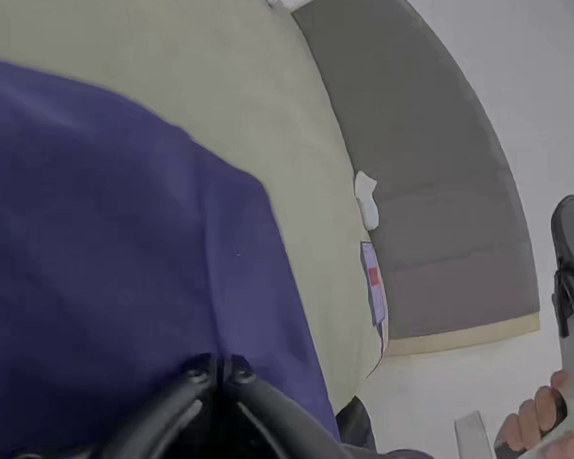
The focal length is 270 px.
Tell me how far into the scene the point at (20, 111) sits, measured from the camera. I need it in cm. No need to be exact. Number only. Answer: 7
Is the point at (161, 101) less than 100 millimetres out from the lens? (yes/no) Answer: No
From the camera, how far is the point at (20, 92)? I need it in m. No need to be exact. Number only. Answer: 0.07
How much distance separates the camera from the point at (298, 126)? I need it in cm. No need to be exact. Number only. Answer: 39
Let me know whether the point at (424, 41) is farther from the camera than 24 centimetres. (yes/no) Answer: Yes
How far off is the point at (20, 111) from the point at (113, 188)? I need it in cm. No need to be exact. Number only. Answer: 6
